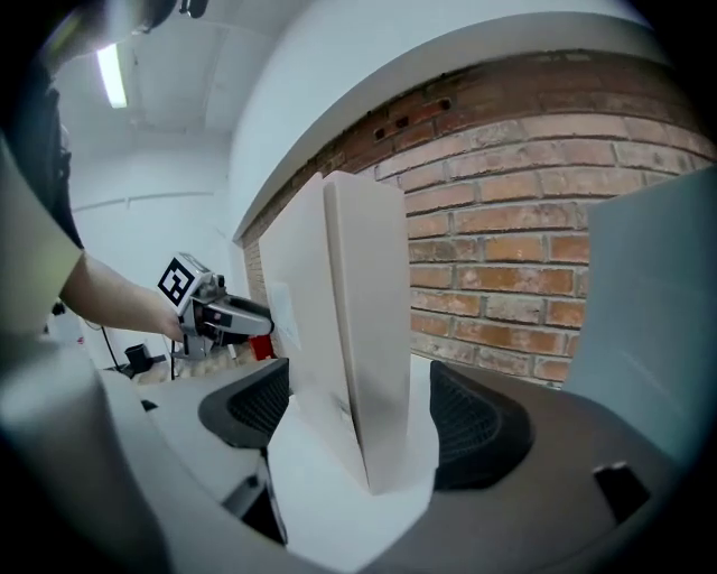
Tell me if point 413,314 is nearer to the camera than 92 cm. Answer yes or no.
=> yes
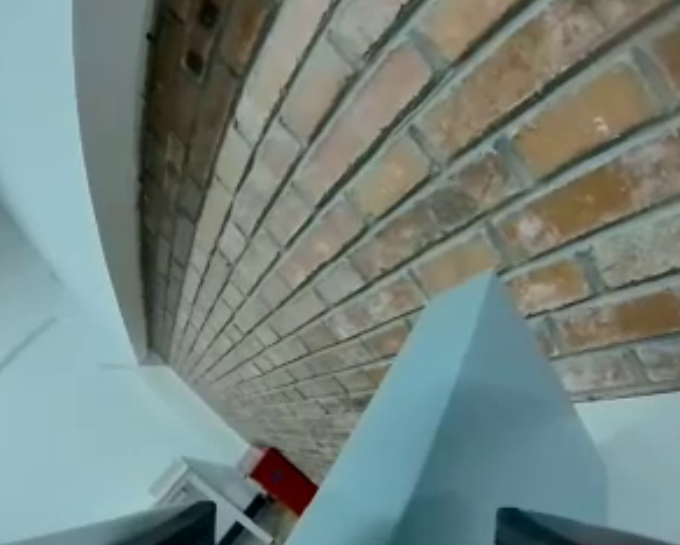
Tell me if point 611,241 is nearer to the camera than 20 cm. Answer yes or no.
=> no
